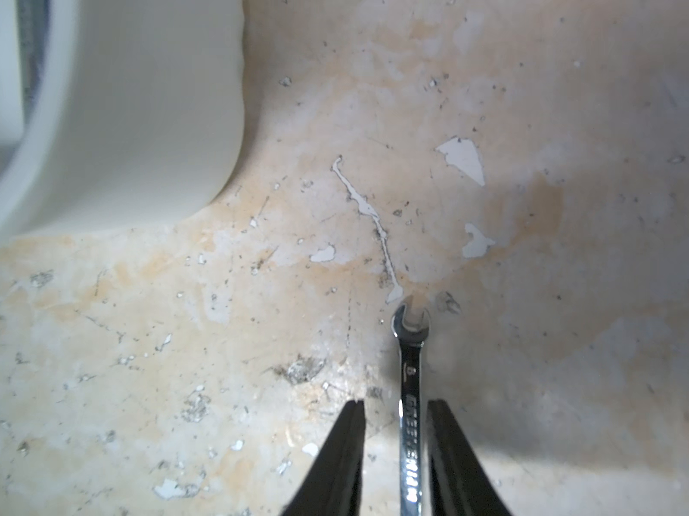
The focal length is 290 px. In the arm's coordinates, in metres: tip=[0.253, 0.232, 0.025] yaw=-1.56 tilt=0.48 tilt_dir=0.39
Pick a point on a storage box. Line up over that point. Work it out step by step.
Storage box: pixel (140, 112)
Where the gripper would land: (387, 395)
Gap right in the image ≈ -0.046 m
Gap up in the image ≈ 0.081 m
Image right, in the arm's axes = (cos(yaw), sin(yaw)) = (cos(-1.56), sin(-1.56)) = (0.011, -1.000)
Image up, in the arm's axes = (-sin(yaw), cos(yaw)) = (1.000, 0.011)
Move = gap right · image right + gap up · image up = -0.046 · (0.011, -1.000) + 0.081 · (1.000, 0.011) = (0.080, 0.047) m
Goal = tip + move = (0.253, 0.232) + (0.080, 0.047) = (0.333, 0.279) m
Length of the move = √(0.080² + 0.047²) = 0.093 m
Lined up before moving (within 0.02 m)? 0.093 ≥ 0.02, so no
